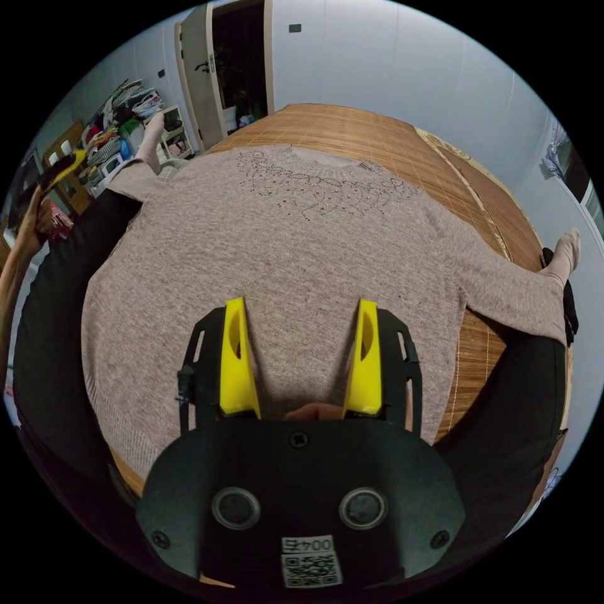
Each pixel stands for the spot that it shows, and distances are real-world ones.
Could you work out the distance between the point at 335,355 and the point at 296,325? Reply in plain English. Roughly 4.2 centimetres.
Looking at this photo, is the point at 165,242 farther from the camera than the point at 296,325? Yes.
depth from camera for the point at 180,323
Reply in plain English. 15.2 centimetres.
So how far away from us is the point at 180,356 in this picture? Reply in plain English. Somewhere near 14.0 centimetres.
